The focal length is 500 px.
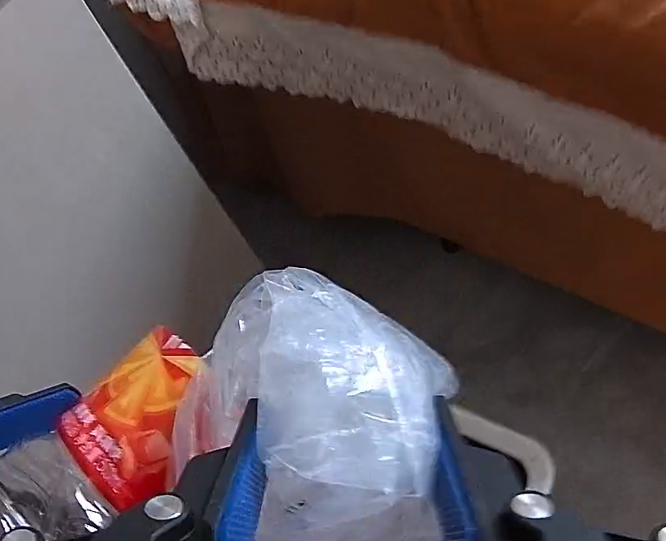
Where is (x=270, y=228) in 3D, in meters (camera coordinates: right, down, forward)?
(-0.107, -0.073, 0.847)

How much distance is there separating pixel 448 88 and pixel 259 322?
32.5 centimetres

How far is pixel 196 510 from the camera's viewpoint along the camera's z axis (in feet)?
0.252

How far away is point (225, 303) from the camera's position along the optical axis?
1.725 feet

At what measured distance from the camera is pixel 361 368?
0.341 feet

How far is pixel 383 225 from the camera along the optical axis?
792mm

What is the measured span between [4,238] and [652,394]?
732mm

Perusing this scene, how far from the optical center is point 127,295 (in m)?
0.398

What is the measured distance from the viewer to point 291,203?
2.831 ft

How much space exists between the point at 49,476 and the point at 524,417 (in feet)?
1.921

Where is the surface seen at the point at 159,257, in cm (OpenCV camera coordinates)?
(-15.2, -1.3, 41.7)

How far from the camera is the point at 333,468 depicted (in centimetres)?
9.3

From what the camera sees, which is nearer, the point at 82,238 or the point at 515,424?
the point at 82,238

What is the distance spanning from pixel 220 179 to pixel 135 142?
1.666 feet

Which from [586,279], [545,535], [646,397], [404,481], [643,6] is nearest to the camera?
[545,535]

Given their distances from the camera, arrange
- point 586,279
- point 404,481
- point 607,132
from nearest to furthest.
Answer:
point 404,481, point 607,132, point 586,279

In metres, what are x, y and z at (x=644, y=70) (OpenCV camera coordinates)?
(0.212, -0.141, 0.271)

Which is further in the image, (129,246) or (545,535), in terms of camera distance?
(129,246)

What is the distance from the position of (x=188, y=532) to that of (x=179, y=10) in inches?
18.84

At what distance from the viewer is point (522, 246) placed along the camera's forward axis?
52.7 cm

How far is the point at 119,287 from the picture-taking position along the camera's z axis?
38.6 centimetres

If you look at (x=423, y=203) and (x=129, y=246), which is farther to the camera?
(x=423, y=203)

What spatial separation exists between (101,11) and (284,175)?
34.0 centimetres
